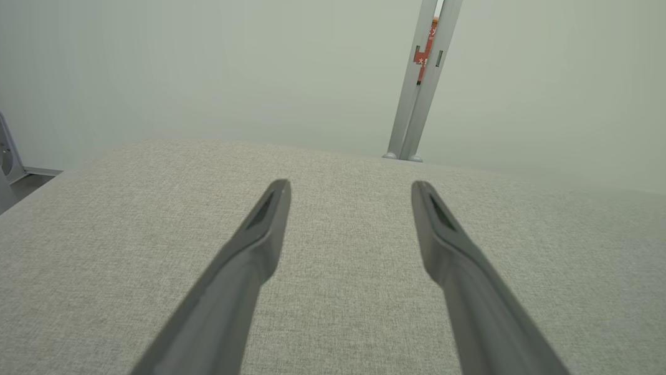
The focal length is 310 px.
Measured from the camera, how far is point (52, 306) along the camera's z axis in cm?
21.1

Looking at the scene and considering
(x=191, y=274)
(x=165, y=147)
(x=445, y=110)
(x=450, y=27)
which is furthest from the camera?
(x=445, y=110)

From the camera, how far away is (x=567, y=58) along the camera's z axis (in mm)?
649

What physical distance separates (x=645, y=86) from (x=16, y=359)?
112.9cm

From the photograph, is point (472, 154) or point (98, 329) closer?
point (98, 329)

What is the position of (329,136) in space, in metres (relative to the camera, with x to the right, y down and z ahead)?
(-0.007, -0.130, 0.767)

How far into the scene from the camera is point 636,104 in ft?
2.29

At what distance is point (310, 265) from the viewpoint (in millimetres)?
260

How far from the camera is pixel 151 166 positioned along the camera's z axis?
0.37 m

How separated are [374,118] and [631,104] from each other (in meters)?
0.64

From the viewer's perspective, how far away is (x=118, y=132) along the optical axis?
770 millimetres

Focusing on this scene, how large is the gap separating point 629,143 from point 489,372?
105.0 centimetres

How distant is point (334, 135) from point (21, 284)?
24.67 inches

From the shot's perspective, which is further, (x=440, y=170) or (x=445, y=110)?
(x=445, y=110)

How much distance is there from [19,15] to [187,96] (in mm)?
383

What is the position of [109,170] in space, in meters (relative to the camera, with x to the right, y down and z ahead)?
(-0.263, -0.020, 0.360)

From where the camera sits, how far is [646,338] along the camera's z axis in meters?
0.23

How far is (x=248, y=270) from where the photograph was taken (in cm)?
7.4

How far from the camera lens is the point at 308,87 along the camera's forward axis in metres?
0.70

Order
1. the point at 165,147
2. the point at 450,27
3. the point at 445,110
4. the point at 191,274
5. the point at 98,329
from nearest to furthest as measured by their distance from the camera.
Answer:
the point at 98,329
the point at 191,274
the point at 165,147
the point at 450,27
the point at 445,110

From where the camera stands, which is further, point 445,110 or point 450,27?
point 445,110

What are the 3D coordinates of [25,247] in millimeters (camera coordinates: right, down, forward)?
(-258, 51, 253)

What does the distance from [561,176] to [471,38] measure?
47.8cm
